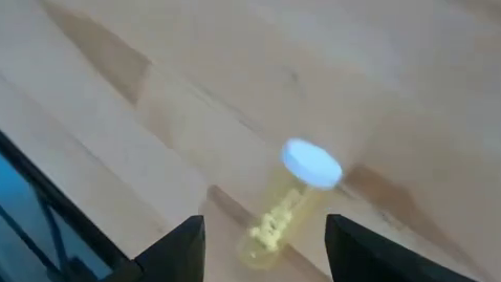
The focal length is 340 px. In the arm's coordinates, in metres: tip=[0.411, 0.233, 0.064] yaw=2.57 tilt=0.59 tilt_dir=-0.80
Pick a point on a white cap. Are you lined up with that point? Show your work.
White cap: at (312, 165)
Spot straight below the gripper: (326, 188)
Offset right in the picture: about -0.006 m
Offset up in the picture: about 0.010 m
Picture right, in the arm's axes = (cos(yaw), sin(yaw)) = (cos(2.57), sin(2.57)) = (-0.841, 0.541)
Picture up, in the arm's axes = (-sin(yaw), cos(yaw)) = (-0.541, -0.841)
Move = offset right * picture right + offset up * picture up = -0.006 * (-0.841, 0.541) + 0.010 * (-0.541, -0.841) = (0.000, -0.012) m
Target = tip + move = (0.411, 0.233) + (0.000, -0.012) = (0.411, 0.221) m
Length of the move = sqrt(0.000^2 + (-0.012)^2) = 0.012 m
Lined up (within 0.02 m)? 0.012 < 0.02, so yes
